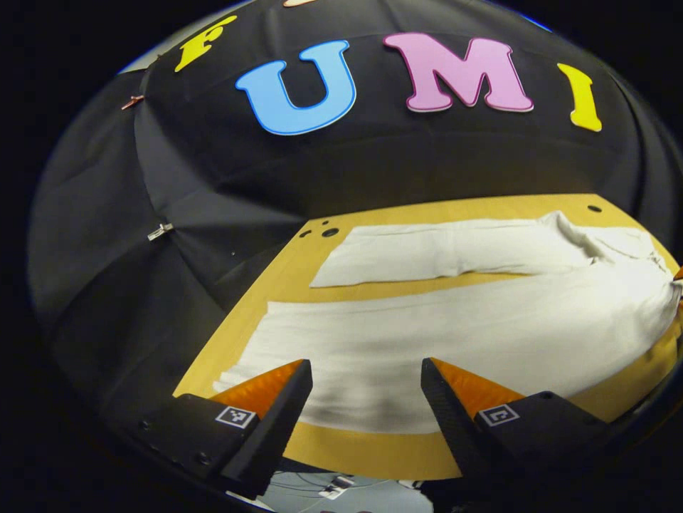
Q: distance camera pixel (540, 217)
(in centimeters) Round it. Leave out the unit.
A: 42
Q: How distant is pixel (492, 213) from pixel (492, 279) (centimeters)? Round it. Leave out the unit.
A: 31
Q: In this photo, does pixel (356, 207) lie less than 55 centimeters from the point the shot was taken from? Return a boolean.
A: False
